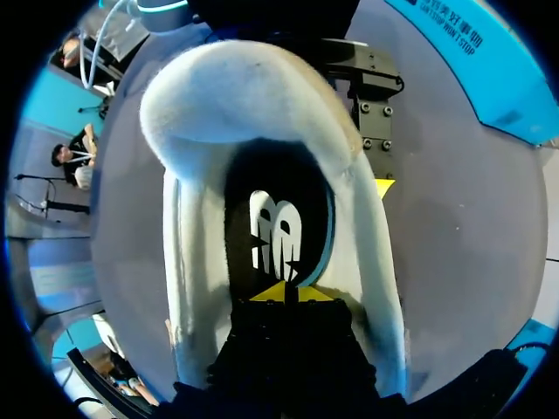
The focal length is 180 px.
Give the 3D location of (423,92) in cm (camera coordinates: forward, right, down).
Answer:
(12.5, 13.9, -12.9)

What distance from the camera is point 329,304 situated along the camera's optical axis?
0.270 ft

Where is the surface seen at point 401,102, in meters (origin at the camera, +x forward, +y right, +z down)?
(0.128, 0.104, -0.107)

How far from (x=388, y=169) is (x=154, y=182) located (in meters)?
0.213

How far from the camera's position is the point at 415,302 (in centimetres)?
12.1

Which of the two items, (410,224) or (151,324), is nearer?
(410,224)

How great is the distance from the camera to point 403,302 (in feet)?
0.401

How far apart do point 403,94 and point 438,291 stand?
0.625 ft

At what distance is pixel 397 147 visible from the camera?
12.8 cm

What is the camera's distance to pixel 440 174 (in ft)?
0.399

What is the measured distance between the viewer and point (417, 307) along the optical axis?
0.120 m

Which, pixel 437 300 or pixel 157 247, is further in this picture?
pixel 157 247

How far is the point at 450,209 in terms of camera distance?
119mm

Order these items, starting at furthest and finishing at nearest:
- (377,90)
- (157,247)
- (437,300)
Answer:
(157,247) → (437,300) → (377,90)

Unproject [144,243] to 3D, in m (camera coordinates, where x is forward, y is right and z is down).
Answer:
(0.157, -0.166, 0.032)

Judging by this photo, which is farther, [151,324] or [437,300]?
[151,324]

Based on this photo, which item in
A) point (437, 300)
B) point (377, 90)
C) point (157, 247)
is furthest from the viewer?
point (157, 247)

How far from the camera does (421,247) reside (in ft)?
0.403

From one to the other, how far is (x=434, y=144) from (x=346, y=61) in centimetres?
12.2

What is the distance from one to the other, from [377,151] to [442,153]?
0.343ft

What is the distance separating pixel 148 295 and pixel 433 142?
0.347 meters

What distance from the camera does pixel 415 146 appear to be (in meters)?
0.126
